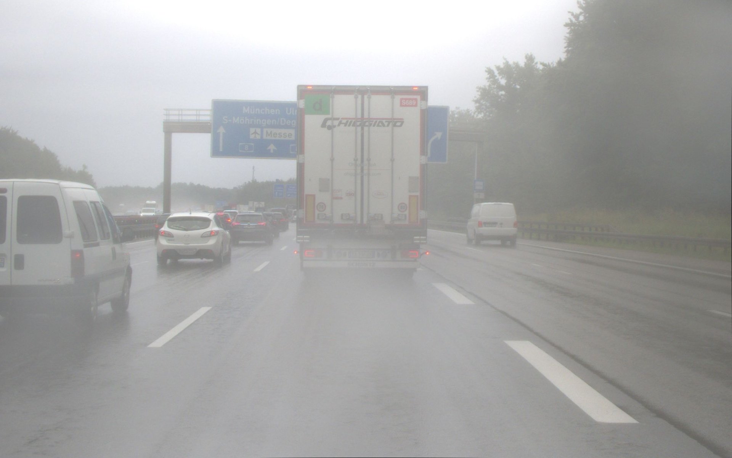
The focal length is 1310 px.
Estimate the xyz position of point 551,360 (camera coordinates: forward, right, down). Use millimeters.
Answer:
(13331, 1921, 1379)

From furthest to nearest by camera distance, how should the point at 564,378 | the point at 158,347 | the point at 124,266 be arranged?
1. the point at 124,266
2. the point at 158,347
3. the point at 564,378

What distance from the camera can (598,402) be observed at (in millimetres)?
10374

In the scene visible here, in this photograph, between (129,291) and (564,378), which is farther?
(129,291)

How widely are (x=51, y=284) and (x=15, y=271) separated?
45 cm

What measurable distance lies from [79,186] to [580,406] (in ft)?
25.5

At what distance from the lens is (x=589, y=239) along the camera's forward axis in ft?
240

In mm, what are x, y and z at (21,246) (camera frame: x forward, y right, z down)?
(15473, -4047, 264)

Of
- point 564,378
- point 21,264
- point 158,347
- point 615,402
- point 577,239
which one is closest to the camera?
point 615,402

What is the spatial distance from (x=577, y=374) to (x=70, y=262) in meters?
6.47

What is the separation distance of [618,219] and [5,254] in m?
66.3

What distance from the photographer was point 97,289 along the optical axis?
616 inches

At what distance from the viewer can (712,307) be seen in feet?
67.9

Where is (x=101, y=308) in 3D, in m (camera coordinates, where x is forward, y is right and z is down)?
(15.53, -3.12, 1.00)

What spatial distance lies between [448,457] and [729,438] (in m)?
16.8

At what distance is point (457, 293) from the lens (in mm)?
23752

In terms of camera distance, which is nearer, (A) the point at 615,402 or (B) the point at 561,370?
(A) the point at 615,402

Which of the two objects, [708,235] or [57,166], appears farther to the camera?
[708,235]

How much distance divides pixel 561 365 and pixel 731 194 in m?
69.0

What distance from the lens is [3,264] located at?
15452 millimetres

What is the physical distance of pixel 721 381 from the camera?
38.0 ft

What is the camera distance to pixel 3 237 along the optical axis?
1557 cm

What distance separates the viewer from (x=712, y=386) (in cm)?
1153
